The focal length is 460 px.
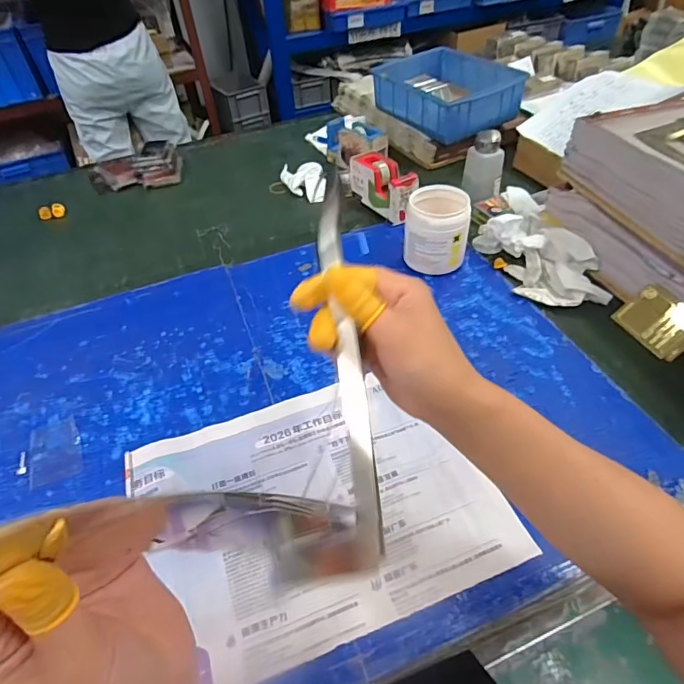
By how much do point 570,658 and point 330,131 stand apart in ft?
4.155

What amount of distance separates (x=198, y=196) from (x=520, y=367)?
71.9 centimetres

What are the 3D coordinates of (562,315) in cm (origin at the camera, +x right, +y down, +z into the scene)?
(31.0, -3.6, 64.6)

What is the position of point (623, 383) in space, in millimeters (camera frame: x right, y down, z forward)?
(346, 52, 561)

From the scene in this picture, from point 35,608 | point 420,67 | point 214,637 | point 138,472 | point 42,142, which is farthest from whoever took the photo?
point 42,142

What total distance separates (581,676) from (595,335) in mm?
835

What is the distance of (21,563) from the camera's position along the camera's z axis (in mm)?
156

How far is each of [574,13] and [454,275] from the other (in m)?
2.262

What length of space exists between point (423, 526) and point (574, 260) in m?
0.474

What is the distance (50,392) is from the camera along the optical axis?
60.2 centimetres

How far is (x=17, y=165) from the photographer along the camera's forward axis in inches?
78.94

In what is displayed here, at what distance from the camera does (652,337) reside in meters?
0.595

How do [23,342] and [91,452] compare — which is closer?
[91,452]

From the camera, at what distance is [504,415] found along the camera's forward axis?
0.939ft

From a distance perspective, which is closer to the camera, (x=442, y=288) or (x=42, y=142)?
(x=442, y=288)

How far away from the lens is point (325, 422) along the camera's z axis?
0.543 meters

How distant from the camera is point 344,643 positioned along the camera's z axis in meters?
0.385

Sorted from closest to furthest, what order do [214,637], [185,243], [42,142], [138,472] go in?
[214,637] → [138,472] → [185,243] → [42,142]

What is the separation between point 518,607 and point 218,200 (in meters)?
0.853

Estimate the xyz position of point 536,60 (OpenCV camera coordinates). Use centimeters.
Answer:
(44.1, -63.5, 107.5)

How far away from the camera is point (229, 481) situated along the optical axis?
49.5 cm

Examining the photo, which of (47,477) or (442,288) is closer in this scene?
(47,477)

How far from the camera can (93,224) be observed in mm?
906
